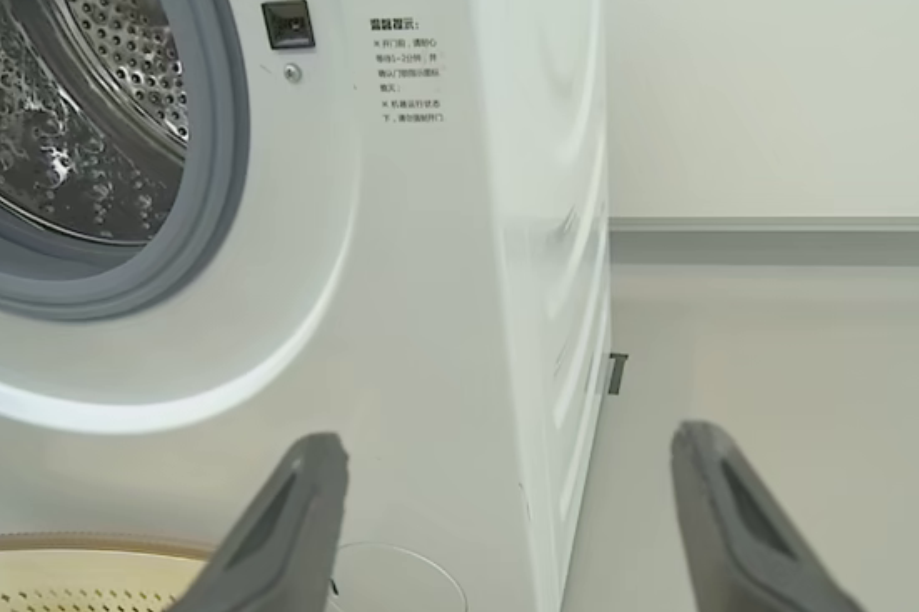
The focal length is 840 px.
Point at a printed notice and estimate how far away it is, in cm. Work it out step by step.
Pixel: (406, 50)
Edges: (405, 18), (409, 124)
Span in pixels = sqrt((409 - 405)**2 + (124 - 18)**2) = 106 px
Actual span ~ 4.5 cm
Distance = focal length * actual span / span in pixels = 840 * 4.5 / 106 = 35.7 cm
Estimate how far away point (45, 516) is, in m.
0.612
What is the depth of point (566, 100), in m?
0.551
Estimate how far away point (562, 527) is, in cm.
63.6
